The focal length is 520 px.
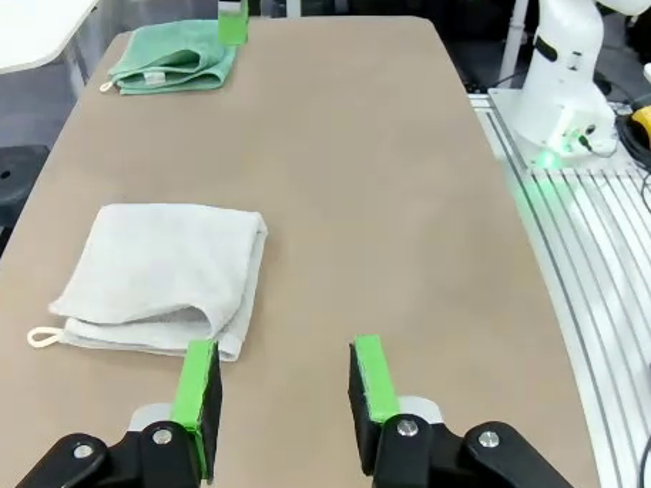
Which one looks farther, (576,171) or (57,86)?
(57,86)

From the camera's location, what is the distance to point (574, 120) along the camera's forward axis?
801mm

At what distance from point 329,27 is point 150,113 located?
1.213 feet

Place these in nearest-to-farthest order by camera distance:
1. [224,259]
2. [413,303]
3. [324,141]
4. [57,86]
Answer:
[413,303] → [224,259] → [324,141] → [57,86]

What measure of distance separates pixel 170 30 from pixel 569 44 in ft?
2.162

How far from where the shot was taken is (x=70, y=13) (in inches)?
39.52

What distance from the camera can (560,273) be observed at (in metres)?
0.690

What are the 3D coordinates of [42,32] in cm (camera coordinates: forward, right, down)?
(94.4, -61.2, -46.4)

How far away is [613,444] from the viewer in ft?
1.714

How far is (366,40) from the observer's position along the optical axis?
0.836m

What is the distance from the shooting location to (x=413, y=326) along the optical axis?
0.472 metres

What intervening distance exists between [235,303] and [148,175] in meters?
0.228

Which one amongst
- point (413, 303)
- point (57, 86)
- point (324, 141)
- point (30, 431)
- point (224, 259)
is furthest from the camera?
point (57, 86)

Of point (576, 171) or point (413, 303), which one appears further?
point (576, 171)

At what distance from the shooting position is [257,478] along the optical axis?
0.378m

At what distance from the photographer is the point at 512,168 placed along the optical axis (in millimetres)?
831

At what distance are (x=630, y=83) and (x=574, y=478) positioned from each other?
2.870 meters

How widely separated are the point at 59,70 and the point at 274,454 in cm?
279.0

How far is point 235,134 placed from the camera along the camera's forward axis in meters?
0.659

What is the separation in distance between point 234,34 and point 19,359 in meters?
0.364

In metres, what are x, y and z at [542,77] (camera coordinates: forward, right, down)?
(0.789, 0.368, -0.275)

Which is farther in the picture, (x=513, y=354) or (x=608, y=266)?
(x=608, y=266)

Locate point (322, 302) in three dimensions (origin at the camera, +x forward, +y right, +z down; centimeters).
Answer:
(48.9, -0.2, 5.5)
